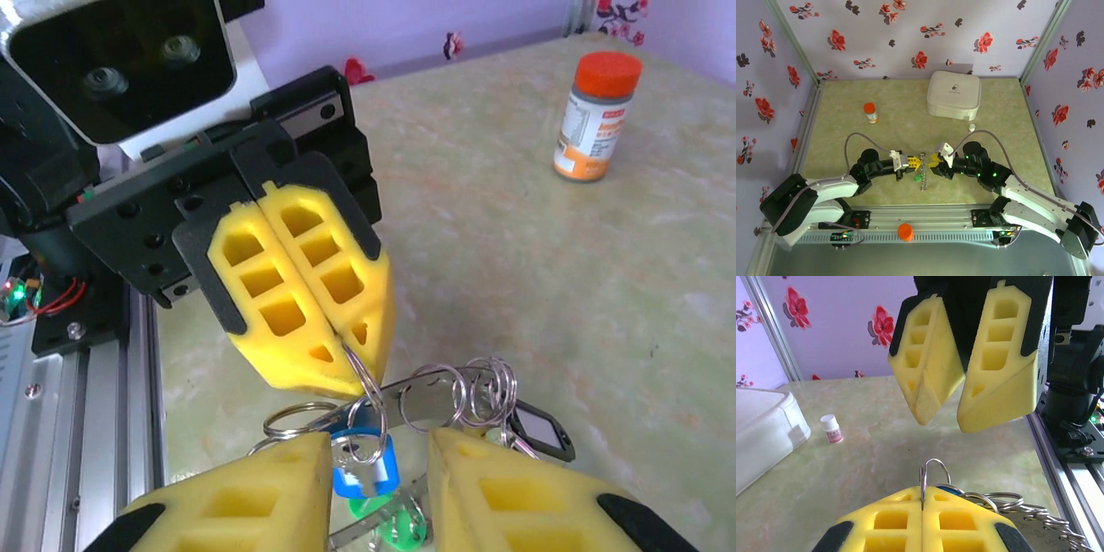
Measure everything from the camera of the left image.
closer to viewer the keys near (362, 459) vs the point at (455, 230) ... the keys near (362, 459)
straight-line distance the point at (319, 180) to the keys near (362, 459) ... 0.082 m
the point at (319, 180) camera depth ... 0.136 m
